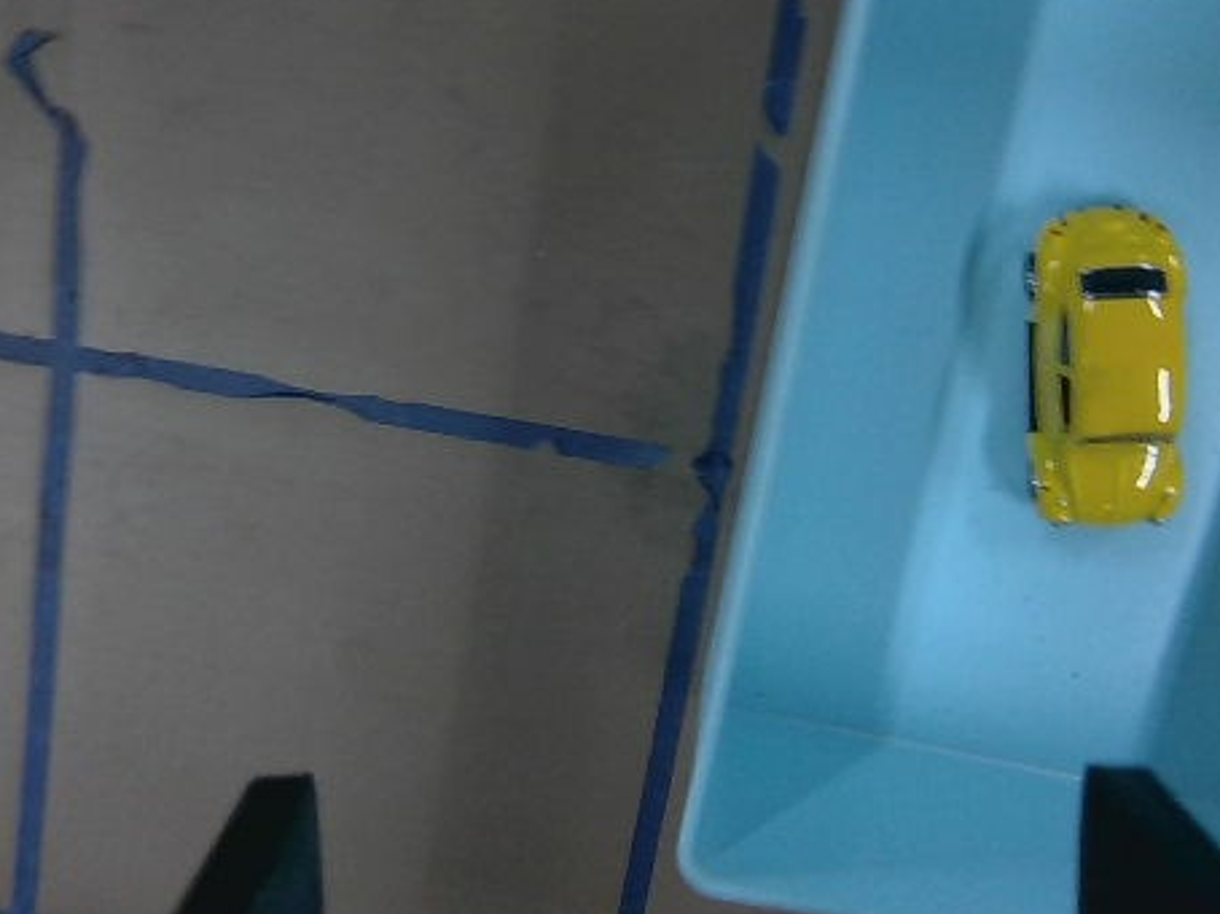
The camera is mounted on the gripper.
Looking at this picture, how long is the yellow beetle car? No need to be exact. Reply in plain English.
Answer: It's 101 mm long.
